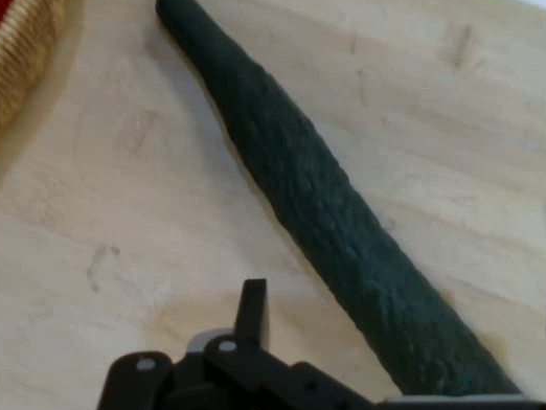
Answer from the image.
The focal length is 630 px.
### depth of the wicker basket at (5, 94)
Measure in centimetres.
26.9 centimetres or so.

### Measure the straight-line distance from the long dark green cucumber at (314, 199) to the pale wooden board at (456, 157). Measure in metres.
Somewhere around 0.081 metres.

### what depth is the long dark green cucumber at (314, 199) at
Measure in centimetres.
26.7 centimetres.

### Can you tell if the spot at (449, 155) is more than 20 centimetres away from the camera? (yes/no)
Yes.

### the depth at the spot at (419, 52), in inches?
Somewhere near 12.3 inches.

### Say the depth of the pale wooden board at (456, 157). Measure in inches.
The camera is 11.9 inches from the pale wooden board at (456, 157).

